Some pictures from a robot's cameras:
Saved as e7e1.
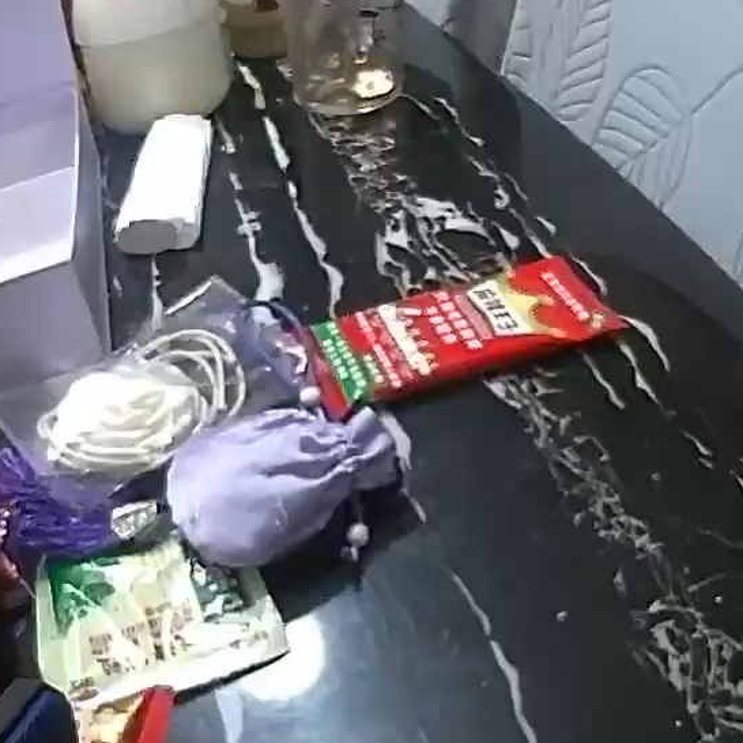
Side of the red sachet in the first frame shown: right.
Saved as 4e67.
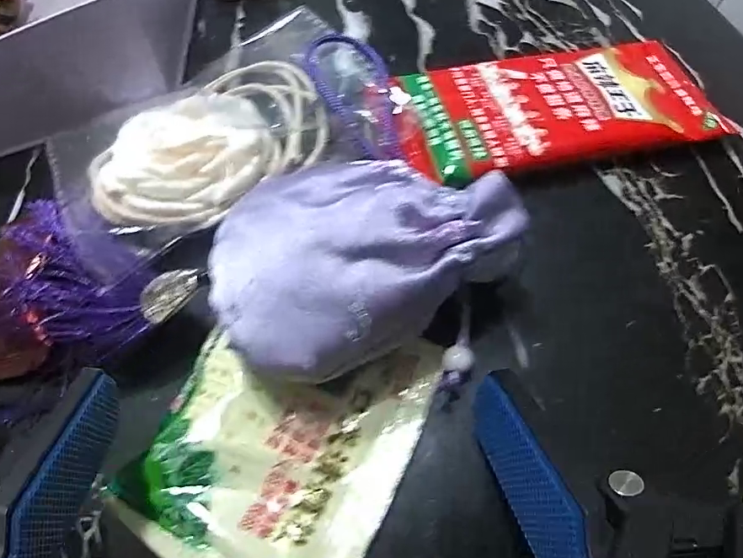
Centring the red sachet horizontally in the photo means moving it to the left.
